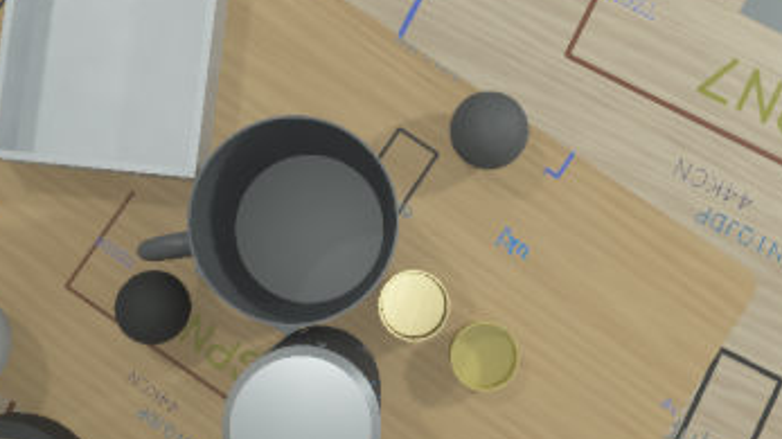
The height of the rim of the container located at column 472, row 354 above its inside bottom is 1.3cm.
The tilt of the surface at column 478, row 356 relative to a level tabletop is 0°.
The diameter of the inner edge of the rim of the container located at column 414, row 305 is 3.6cm.
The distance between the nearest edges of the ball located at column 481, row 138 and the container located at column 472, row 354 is 8.2cm.
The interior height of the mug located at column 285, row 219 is 8.9cm.
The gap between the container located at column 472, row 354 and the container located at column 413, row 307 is 0.9cm.
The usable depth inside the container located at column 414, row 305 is 1.4cm.
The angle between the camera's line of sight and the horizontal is 87°.
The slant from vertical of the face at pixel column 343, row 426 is 90°.
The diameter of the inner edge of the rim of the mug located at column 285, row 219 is 9.3cm.
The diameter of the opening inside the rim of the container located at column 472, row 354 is 3.5cm.
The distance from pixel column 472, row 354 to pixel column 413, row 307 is 4.1cm.
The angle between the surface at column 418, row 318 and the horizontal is 1°.
